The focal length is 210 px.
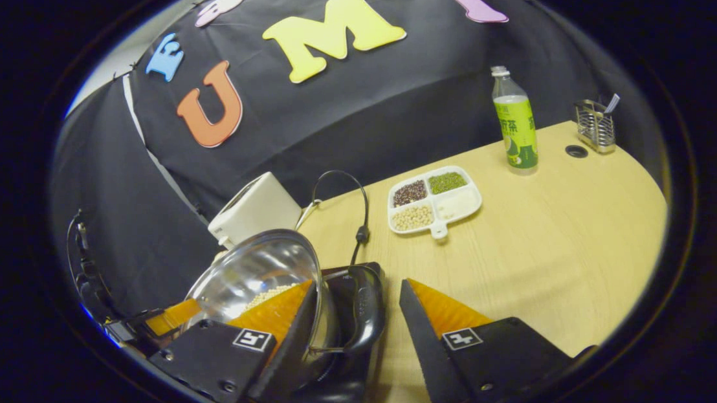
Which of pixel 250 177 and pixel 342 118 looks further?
pixel 250 177

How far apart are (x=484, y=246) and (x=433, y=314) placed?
0.192m

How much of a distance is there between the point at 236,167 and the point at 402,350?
2.598 ft

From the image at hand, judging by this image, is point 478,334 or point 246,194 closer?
point 478,334

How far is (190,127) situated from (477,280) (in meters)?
1.023

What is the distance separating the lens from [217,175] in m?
0.703

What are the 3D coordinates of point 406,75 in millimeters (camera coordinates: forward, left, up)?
(465, -132, 394)

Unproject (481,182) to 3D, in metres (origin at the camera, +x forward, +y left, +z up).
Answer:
(0.337, -0.226, 0.040)

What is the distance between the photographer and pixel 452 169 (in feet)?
1.287

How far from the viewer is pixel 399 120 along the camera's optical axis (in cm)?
54.4

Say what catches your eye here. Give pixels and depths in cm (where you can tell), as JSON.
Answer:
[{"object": "pot", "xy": [257, 276], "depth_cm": 26.8}, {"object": "toaster", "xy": [255, 210], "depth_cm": 45.8}, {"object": "induction cooktop", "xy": [341, 380]}]

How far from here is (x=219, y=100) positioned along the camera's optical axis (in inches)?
21.33

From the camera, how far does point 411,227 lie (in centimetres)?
31.6

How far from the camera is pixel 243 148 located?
63.6 cm

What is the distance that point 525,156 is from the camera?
25.9 centimetres

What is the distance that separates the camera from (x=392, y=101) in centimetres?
51.5

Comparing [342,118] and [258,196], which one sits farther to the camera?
[342,118]

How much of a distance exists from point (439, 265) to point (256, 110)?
69.0 centimetres
